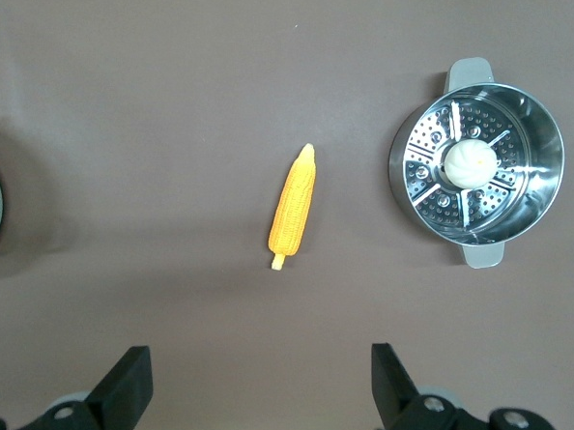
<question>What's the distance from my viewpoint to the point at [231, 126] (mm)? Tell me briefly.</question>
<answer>602 mm, roughly.</answer>
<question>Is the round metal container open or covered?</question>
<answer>Open</answer>
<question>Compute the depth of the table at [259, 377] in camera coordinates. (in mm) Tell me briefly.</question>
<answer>Close to 661 mm.</answer>
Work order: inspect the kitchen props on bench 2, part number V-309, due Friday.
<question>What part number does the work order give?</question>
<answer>The work order gives part number V-309.</answer>
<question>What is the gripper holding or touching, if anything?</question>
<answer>Nothing</answer>
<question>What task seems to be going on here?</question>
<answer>Sorting or moving toy food</answer>
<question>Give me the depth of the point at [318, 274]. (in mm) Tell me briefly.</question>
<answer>I'd say 638 mm.</answer>
